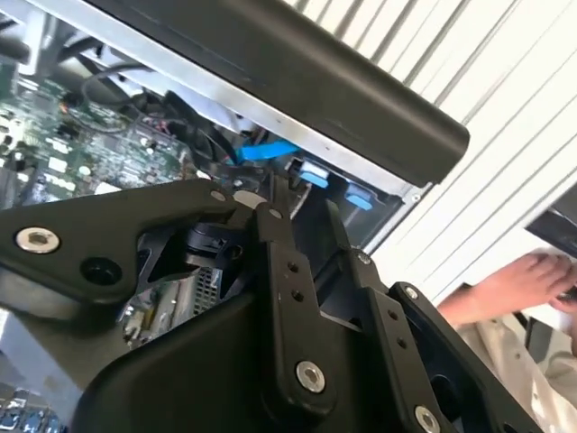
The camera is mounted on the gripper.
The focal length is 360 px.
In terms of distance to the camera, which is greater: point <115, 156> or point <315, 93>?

Point <115, 156> is further.

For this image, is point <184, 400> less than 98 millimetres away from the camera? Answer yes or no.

yes

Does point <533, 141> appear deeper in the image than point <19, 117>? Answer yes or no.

yes

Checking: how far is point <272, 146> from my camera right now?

Around 182 millimetres.

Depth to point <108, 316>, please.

I'd say 66 millimetres.

